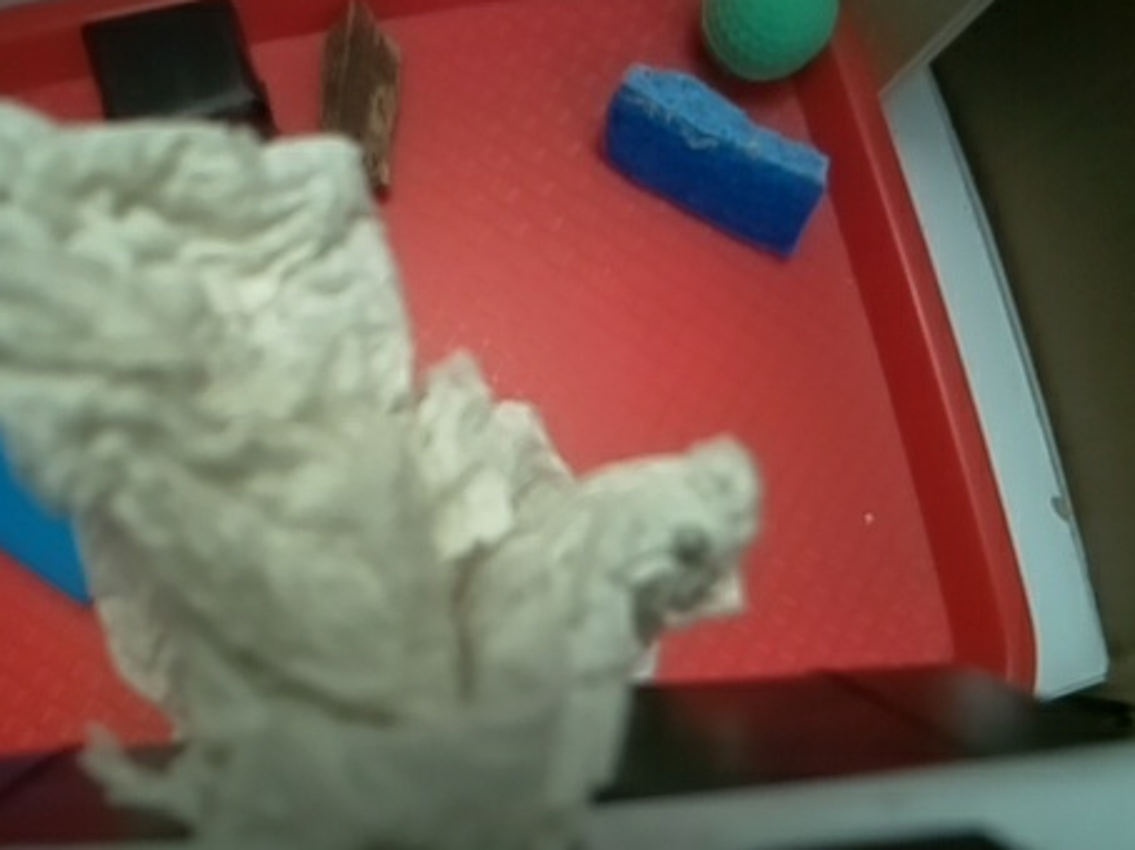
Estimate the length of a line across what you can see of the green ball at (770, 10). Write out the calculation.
Real size ≈ 4.0 cm
Opposite edges: (703, 10), (836, 10)
Size in pixels = 836 - 703 = 133 px
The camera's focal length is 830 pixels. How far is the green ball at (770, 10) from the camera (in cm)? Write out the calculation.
Depth = focal length * real size / size in pixels = 830 * 4.0 / 133 = 25.0 cm
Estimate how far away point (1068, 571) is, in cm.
27.0
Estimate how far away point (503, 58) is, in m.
0.260
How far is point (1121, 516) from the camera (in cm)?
25.4
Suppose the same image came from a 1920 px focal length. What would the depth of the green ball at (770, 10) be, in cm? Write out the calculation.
Depth = focal length * real size / size in pixels = 1920 * 4.0 / 133 = 57.7 cm
